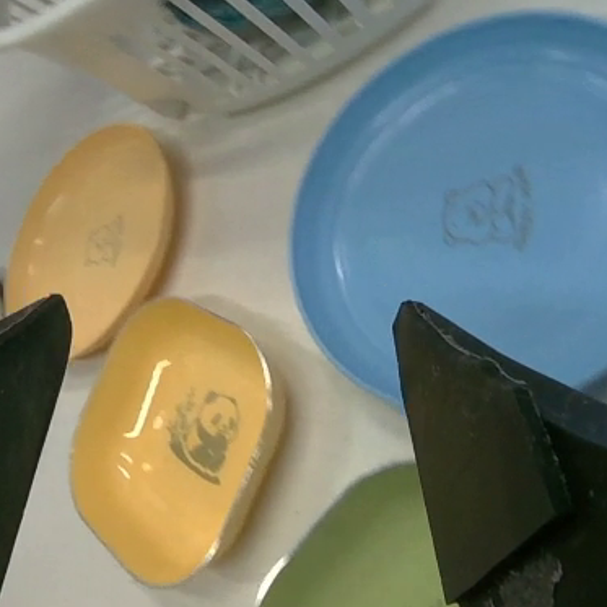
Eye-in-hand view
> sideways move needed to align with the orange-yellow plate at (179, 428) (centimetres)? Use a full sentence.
The horizontal offset in the image from the tool tip to the orange-yellow plate at (179, 428) is 4.2 centimetres to the left.
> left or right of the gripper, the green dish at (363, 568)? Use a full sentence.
Relative to the end effector, the green dish at (363, 568) falls on the right.
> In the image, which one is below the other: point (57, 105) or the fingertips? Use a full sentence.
In the image, the fingertips are below point (57, 105).
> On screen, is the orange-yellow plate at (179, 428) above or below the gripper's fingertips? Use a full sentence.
The orange-yellow plate at (179, 428) appears below the gripper's fingertips in the photo.
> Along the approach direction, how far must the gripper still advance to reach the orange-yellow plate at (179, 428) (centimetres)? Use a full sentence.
Projected onto the approach axis, the distance from the fingertips to the orange-yellow plate at (179, 428) comes to 7.9 centimetres.
